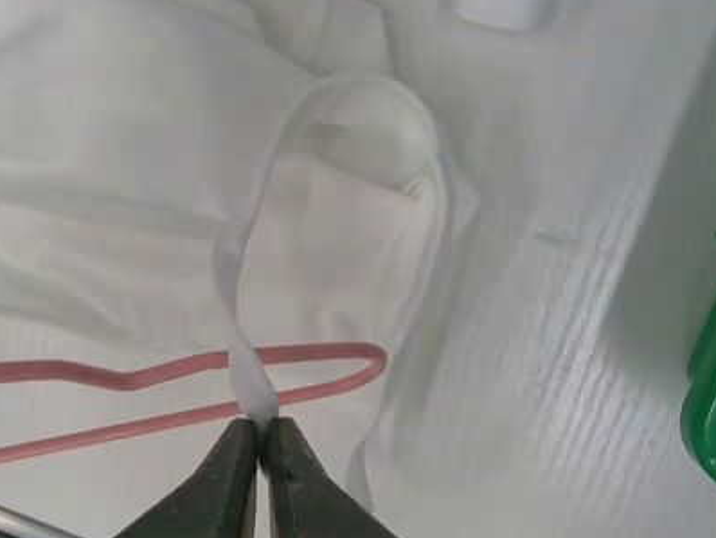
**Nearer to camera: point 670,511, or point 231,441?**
Going with point 231,441.

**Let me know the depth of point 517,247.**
Somewhere near 0.250 m.

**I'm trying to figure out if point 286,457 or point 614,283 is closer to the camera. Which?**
The nearer one is point 286,457.

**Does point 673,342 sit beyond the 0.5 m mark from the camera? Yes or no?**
No

